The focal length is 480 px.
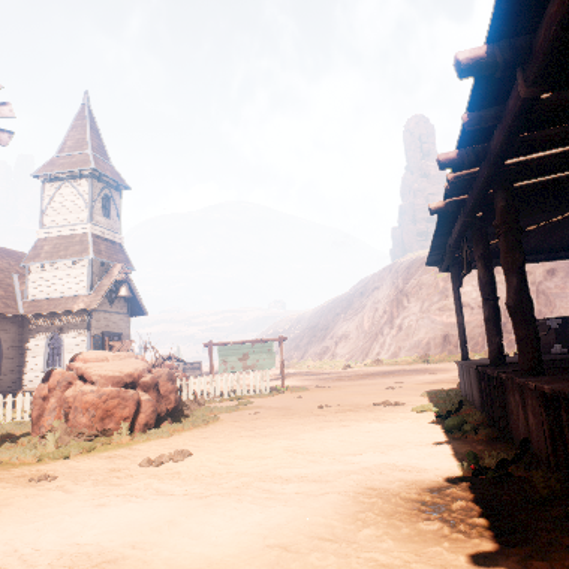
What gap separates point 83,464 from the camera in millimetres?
8639

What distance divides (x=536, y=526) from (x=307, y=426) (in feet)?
22.8

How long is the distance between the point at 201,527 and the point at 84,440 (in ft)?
23.4

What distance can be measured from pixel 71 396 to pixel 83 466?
147 inches

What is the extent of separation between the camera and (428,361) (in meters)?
35.7

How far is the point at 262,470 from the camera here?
6761 millimetres

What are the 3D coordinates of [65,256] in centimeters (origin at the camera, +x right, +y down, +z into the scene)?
(-1231, -172, 2940)

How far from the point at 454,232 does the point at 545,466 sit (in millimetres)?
4846

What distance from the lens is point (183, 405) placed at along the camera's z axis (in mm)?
13658

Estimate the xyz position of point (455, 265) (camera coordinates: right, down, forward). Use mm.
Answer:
(4659, -512, 12400)

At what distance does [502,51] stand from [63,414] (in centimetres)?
1211

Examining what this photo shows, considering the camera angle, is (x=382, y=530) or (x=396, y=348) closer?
(x=382, y=530)

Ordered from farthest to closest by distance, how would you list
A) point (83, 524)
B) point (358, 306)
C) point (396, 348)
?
point (358, 306), point (396, 348), point (83, 524)

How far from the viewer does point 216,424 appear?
483 inches

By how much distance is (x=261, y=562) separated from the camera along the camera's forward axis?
3.73 m

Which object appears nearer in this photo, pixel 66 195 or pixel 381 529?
pixel 381 529

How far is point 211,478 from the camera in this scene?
662 cm

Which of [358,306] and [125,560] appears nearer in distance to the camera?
[125,560]

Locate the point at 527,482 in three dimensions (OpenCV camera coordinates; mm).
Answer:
(2391, 1931, 4547)

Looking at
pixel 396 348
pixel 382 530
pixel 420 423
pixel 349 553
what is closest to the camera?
pixel 349 553

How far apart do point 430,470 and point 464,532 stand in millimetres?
1904

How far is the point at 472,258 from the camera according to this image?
12.0m

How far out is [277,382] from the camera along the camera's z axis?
29316 millimetres
